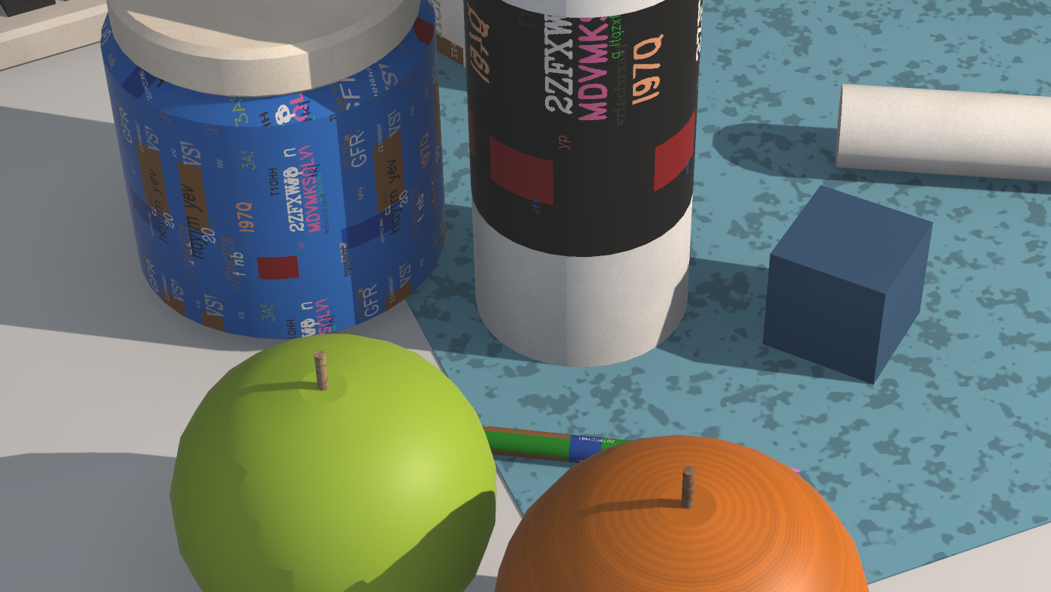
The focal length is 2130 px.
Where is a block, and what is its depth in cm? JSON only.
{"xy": [846, 283], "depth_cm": 55.6}
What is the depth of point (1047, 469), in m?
0.550
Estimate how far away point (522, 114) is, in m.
0.528
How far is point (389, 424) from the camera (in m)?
0.472
